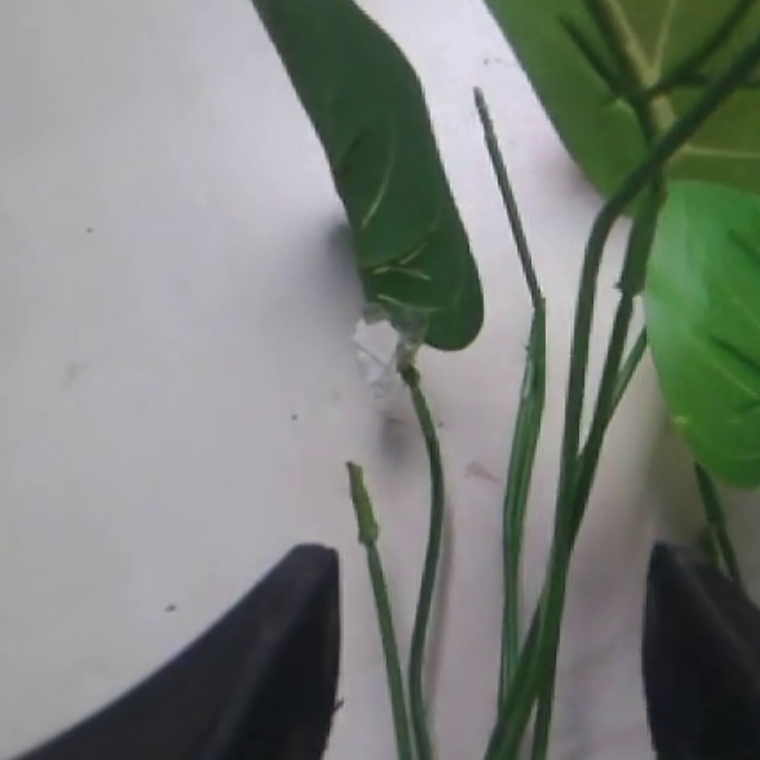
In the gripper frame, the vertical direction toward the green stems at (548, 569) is down.
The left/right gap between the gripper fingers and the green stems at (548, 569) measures 0.5 inches to the right.
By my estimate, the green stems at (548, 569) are 8.8 inches from the camera.
